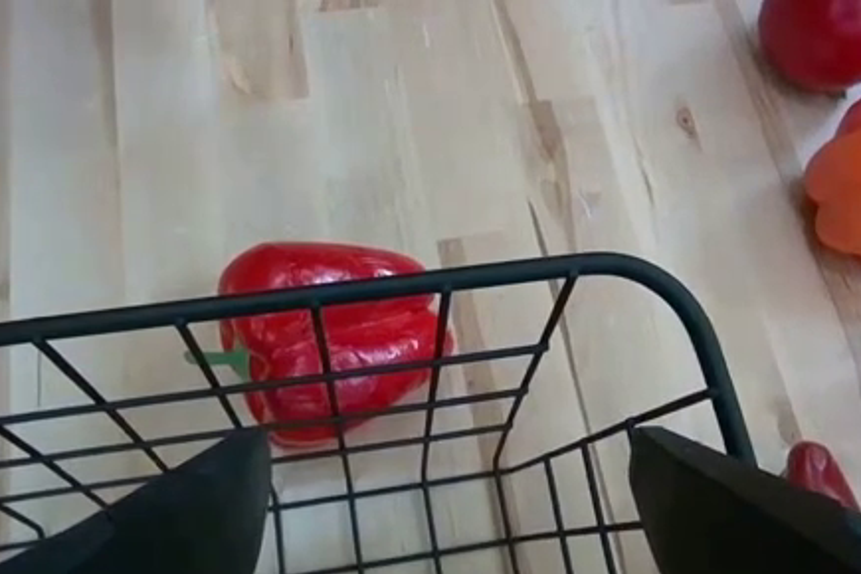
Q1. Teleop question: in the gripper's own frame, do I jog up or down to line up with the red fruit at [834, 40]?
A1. up

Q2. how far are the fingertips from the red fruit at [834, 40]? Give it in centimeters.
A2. 28.0

